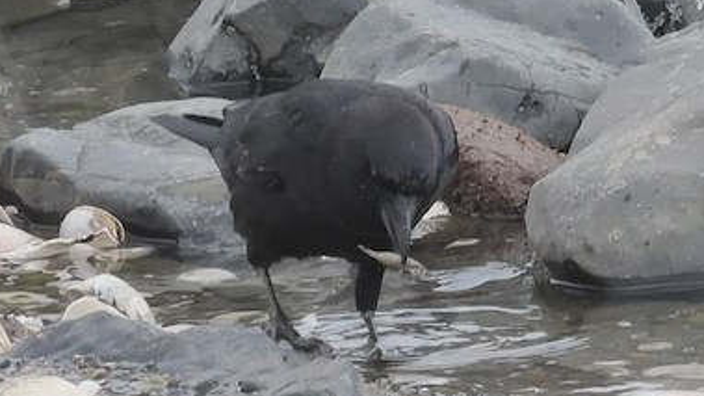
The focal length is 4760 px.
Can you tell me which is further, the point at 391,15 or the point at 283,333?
the point at 391,15

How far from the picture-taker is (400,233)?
472 inches

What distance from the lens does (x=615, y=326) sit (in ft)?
45.4

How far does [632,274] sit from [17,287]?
206cm

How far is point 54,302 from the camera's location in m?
14.8

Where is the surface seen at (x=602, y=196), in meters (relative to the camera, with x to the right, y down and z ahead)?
(0.77, -0.01, 14.70)

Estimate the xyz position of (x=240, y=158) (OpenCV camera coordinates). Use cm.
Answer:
(-31, -11, 1322)

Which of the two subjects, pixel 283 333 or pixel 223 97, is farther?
pixel 223 97

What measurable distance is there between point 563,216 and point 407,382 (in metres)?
2.15

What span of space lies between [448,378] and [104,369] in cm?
121

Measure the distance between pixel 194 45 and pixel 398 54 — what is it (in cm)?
344

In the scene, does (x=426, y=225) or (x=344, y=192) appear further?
(x=426, y=225)

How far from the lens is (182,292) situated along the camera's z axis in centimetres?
1512

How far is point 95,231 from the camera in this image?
1597cm

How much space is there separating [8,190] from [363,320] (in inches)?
142

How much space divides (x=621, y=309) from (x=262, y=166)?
1.74m

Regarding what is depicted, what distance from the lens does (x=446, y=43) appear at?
17.8m

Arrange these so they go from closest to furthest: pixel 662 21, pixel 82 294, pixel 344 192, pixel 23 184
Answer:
1. pixel 344 192
2. pixel 82 294
3. pixel 23 184
4. pixel 662 21

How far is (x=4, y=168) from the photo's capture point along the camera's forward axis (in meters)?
17.4

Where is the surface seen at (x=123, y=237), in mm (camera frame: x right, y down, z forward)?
(-779, 133, 16248)

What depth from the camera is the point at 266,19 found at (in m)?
20.7

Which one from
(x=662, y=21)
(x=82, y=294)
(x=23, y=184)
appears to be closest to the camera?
(x=82, y=294)

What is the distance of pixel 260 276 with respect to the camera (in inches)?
543
